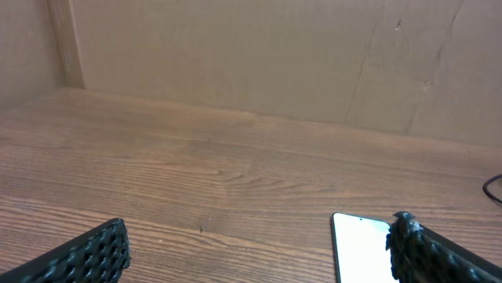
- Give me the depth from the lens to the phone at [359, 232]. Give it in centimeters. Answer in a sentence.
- The camera is 32.0 cm from the phone at [359, 232].
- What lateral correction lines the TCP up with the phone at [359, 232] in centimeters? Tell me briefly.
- Roughly 13.7 cm right.
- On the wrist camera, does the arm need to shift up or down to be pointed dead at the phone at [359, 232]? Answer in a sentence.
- Go down to aim at the phone at [359, 232].
